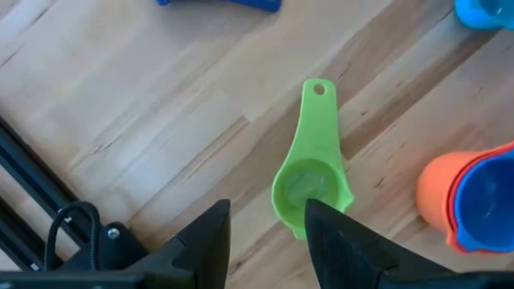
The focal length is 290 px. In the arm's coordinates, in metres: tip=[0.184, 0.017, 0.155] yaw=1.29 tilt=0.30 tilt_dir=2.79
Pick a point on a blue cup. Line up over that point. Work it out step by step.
Blue cup: pixel (493, 201)
Spot straight below the gripper: (253, 175)
Offset right in the picture ≈ 0.206 m
Offset up in the picture ≈ -0.022 m
Picture right, in the arm's axes = (cos(yaw), sin(yaw)) = (cos(1.29), sin(1.29)) = (0.277, 0.961)
Picture up, in the arm's axes = (-sin(yaw), cos(yaw)) = (-0.961, 0.277)
Move = offset right · picture right + offset up · picture up = 0.206 · (0.277, 0.961) + (-0.022) · (-0.961, 0.277) = (0.078, 0.192) m
New position = tip + move = (0.184, 0.017) + (0.078, 0.192) = (0.262, 0.209) m
Distance to move = √(0.078² + 0.192²) = 0.207 m
Lined up before the move (within 0.02 m)? 0.207 ≥ 0.02, so no
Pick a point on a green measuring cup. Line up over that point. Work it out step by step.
Green measuring cup: pixel (308, 182)
Spot straight below the gripper: (253, 175)
Offset right in the picture ≈ 0.052 m
Offset up in the picture ≈ -0.007 m
Picture right, in the arm's axes = (cos(yaw), sin(yaw)) = (cos(1.29), sin(1.29)) = (0.277, 0.961)
Picture up, in the arm's axes = (-sin(yaw), cos(yaw)) = (-0.961, 0.277)
Move = offset right · picture right + offset up · picture up = 0.052 · (0.277, 0.961) + (-0.007) · (-0.961, 0.277) = (0.021, 0.048) m
New position = tip + move = (0.184, 0.017) + (0.021, 0.048) = (0.205, 0.065) m
Distance to move = √(0.021² + 0.048²) = 0.052 m
Lined up before the move (within 0.02 m)? 0.052 ≥ 0.02, so no
